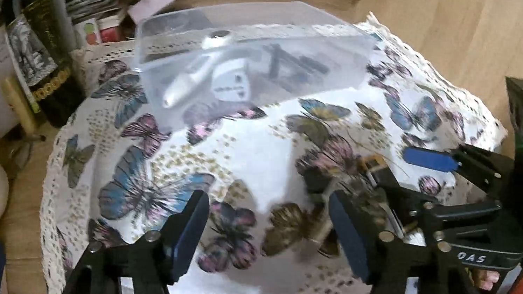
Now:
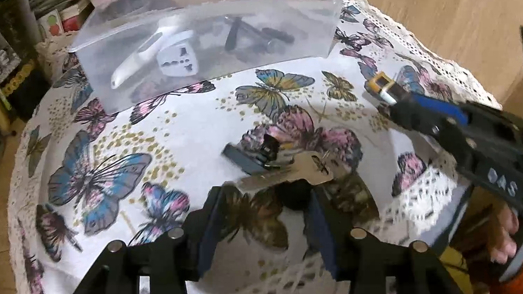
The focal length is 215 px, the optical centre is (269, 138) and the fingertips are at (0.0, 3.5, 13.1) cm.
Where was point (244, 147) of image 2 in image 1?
[299, 172]
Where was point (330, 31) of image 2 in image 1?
[360, 64]
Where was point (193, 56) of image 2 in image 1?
[246, 84]
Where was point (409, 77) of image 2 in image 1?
[427, 107]
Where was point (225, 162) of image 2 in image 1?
[284, 184]
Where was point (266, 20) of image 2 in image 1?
[302, 49]
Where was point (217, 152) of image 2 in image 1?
[276, 175]
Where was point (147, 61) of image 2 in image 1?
[197, 83]
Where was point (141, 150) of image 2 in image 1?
[203, 171]
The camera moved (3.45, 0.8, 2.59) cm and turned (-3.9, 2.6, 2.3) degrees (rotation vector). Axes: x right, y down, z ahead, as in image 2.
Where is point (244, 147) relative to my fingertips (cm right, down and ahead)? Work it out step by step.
Same point in image 1: (299, 172)
Lens distortion: small
Corrected for the turn = (299, 172) rotated by (3.9, -2.6, -2.3) degrees = (290, 156)
Shift in x = 290 - 244 = 46 px
Pixels from centre = 290 - 269 = 21 px
Depth = (focal length * move right - pixels from centre * move ahead) / shift = (215 * 3.45 - 21 * 2.59) / 46 = (741.75 - 54.39) / 46 = 687.36 / 46 = 14.9 cm
Right of the camera = (x - centre x) * depth / focal length = (244 - 269) * 14.9 / 215 = -1.7 cm
Down from the camera = (y - centre y) * depth / focal length = (147 - 138) * 14.9 / 215 = 0.6 cm
Offset = (right, down, depth) - fingertips = (-1.7, 0.6, 14.9) - (0.0, 3.5, 13.1) = (-1.7, -2.9, 1.8) cm
Between the fingers? no
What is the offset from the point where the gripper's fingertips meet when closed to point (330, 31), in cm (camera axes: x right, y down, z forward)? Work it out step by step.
Same point in image 1: (360, 64)
Lens distortion: too large to triangulate
Estimated depth ≈ 21.8 cm
Right of the camera ≈ 7.0 cm
Down from the camera ≈ -12.2 cm
Offset = (right, down, depth) - fingertips = (7.0, -12.2, 21.8) - (0.0, 3.5, 13.1) = (7.0, -15.7, 8.7) cm
Between the fingers? no
